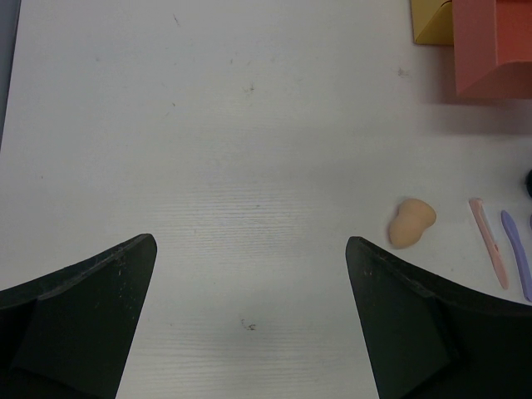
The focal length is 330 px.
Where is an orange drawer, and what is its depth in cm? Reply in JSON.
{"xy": [490, 46], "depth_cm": 27.7}
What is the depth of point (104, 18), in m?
0.40
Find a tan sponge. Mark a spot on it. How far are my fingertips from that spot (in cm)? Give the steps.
Where the fingertips would meet: pixel (250, 241), depth: about 14.9 cm
Tan sponge: pixel (411, 223), depth: about 33.9 cm
Forward = object depth - fingertip depth = 33.9 - 14.9 = 19.0 cm
Right of the fingertips: about 16.2 cm
Down from the fingertips: about 0.2 cm
Straight-line distance = sqrt(forward^2 + right^2 + down^2) = sqrt(19.0^2 + 16.2^2 + 0.2^2) = 25.0 cm
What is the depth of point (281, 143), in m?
0.38
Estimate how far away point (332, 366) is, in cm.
33.8
